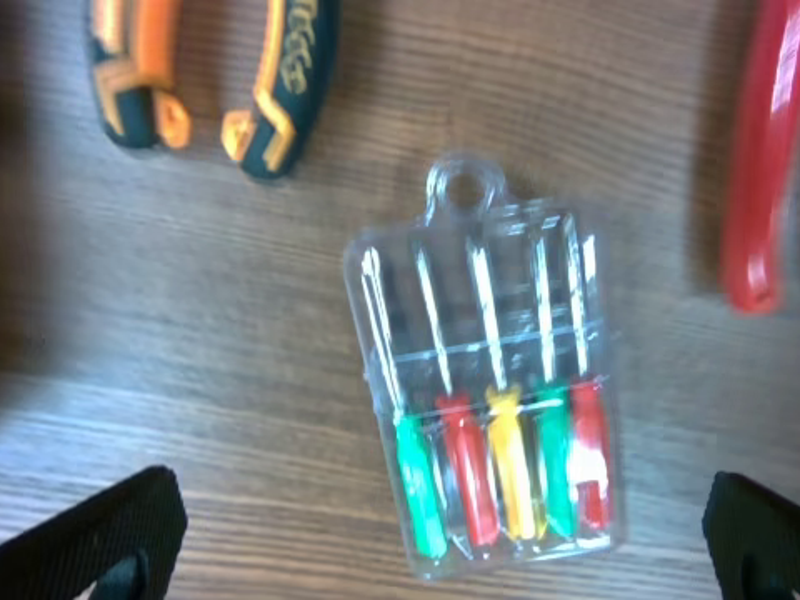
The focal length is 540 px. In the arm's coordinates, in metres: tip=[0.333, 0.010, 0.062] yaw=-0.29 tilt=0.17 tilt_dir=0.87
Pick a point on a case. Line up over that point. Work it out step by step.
Case: pixel (474, 289)
Spot straight below the gripper: (429, 341)
Gap right in the image ~ 0.013 m
Gap up in the image ~ 0.016 m
Image right, in the arm's axes = (cos(yaw), sin(yaw)) = (cos(-0.29), sin(-0.29)) = (0.958, -0.286)
Image up, in the arm's axes = (-sin(yaw), cos(yaw)) = (0.286, 0.958)
Move = gap right * image right + gap up * image up = 0.013 * (0.958, -0.286) + 0.016 * (0.286, 0.958) = (0.017, 0.012) m
New position = tip + move = (0.333, 0.010) + (0.017, 0.012) = (0.350, 0.022) m
Distance to move = sqrt(0.017**2 + 0.012**2) = 0.021 m
Lined up before the move (within 0.02 m)? 0.021 >= 0.02, so no
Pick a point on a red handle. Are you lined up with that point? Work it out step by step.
Red handle: pixel (467, 449)
Spot straight below the gripper: (429, 341)
Gap right in the image ~ 0.012 m
Gap up in the image ~ -0.037 m
Image right, in the arm's axes = (cos(yaw), sin(yaw)) = (cos(-0.29), sin(-0.29)) = (0.958, -0.286)
Image up, in the arm's axes = (-sin(yaw), cos(yaw)) = (0.286, 0.958)
Move = gap right * image right + gap up * image up = 0.012 * (0.958, -0.286) + (-0.037) * (0.286, 0.958) = (0.001, -0.039) m
New position = tip + move = (0.333, 0.010) + (0.001, -0.039) = (0.334, -0.029) m
Distance to move = sqrt(0.001**2 + (-0.039)**2) = 0.039 m
Lined up (within 0.02 m)? 0.039 >= 0.02, so no
